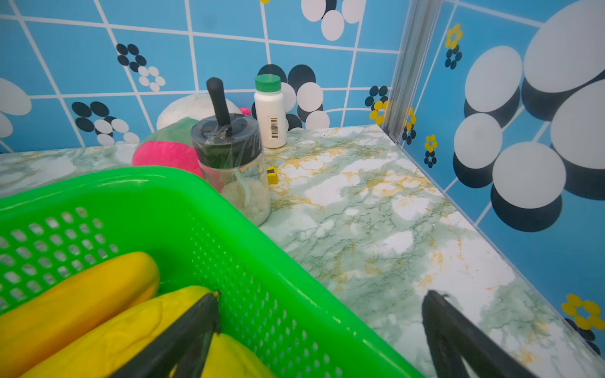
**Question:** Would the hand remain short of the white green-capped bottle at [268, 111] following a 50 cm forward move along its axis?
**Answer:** No

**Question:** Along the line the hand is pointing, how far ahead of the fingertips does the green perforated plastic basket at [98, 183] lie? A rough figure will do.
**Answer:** 8 cm

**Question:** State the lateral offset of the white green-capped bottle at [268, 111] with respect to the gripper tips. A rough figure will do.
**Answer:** Left: 7 cm

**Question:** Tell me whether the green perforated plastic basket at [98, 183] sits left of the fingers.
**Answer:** Yes

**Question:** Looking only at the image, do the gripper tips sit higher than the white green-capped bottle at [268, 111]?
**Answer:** No

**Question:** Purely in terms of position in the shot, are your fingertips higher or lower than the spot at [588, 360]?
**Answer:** Higher

